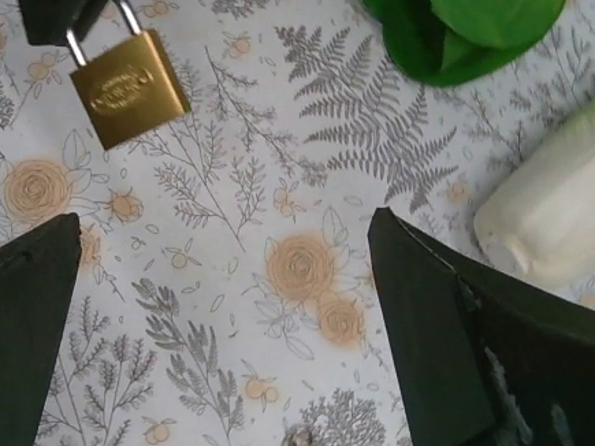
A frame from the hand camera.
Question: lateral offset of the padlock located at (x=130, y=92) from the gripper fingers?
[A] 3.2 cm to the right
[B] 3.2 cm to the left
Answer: B

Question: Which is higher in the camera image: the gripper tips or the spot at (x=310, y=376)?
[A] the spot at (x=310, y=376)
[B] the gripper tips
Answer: B

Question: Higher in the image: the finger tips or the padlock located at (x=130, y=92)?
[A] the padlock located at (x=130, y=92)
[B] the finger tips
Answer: A

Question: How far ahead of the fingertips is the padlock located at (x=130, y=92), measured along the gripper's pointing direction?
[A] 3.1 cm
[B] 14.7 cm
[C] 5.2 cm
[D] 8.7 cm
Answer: C

